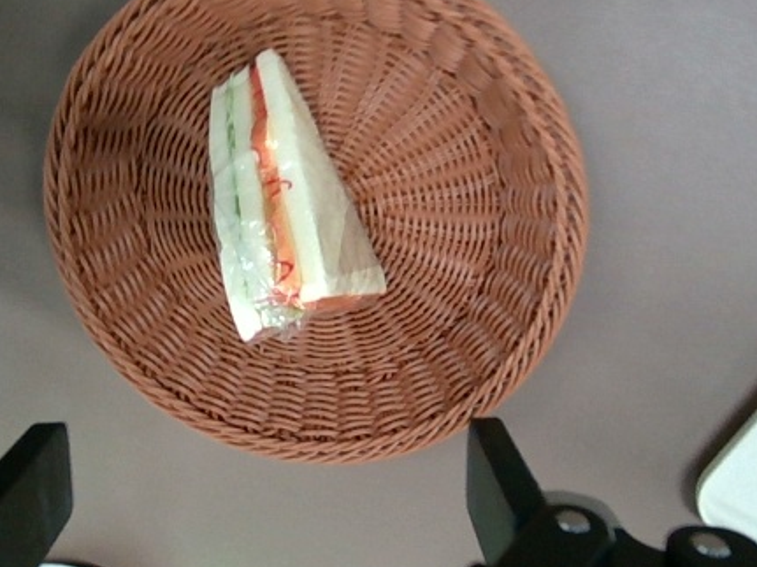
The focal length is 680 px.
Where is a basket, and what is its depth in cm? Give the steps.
Pixel: (446, 130)
Opposite edges: (69, 78), (559, 323)
Size in the image = √((559 − 69)² + (323 − 78)²) = 548 px
True size ≈ 28.6 cm
Depth = focal length × true size / size in the image = 680 × 28.6 / 548 = 35.5 cm
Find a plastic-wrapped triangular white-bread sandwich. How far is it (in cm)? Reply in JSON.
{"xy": [294, 244], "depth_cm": 30.4}
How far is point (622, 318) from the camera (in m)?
0.417
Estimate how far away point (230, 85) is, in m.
0.370
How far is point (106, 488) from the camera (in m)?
0.496
